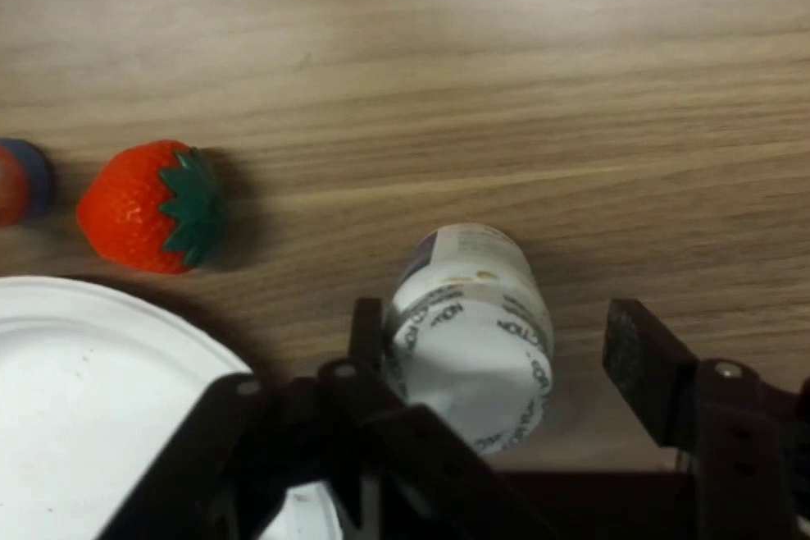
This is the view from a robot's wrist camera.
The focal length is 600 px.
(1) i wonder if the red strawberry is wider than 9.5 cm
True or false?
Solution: false
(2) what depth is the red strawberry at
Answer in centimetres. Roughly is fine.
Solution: 19 cm
